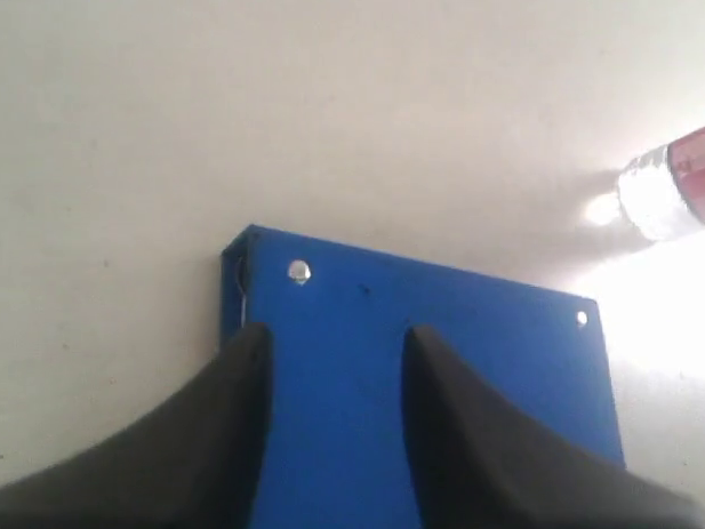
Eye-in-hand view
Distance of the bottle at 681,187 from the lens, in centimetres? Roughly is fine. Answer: 35 centimeters
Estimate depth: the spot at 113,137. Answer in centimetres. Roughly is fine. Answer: 18 centimeters
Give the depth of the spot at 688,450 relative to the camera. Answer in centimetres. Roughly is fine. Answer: 32 centimeters
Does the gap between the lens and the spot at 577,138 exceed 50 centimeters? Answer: nope
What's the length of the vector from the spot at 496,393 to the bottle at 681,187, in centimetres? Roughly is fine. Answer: 32 centimeters
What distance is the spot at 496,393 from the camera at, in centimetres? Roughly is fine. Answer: 9 centimeters
